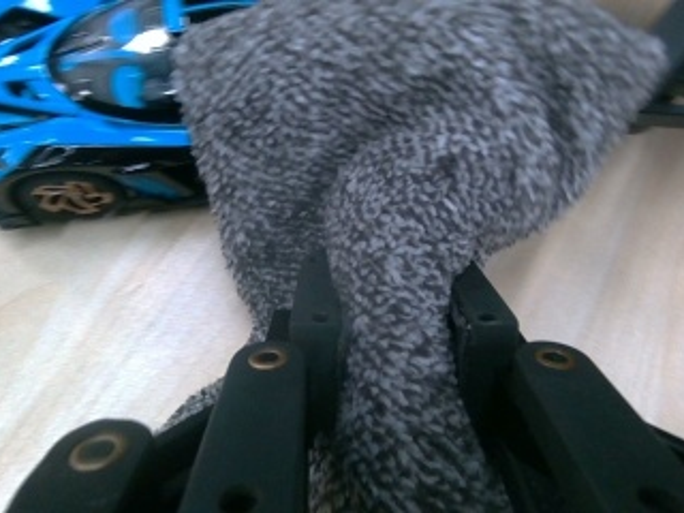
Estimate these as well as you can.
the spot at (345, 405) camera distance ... 0.074 meters
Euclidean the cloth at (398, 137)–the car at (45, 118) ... 0.088 meters
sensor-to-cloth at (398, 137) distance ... 0.087 meters
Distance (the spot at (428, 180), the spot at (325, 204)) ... 0.021 meters
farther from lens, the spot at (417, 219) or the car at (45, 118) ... the car at (45, 118)
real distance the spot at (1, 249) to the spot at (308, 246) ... 0.085 meters
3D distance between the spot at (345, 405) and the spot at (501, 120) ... 0.057 meters
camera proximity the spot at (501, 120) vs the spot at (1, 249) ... the spot at (501, 120)
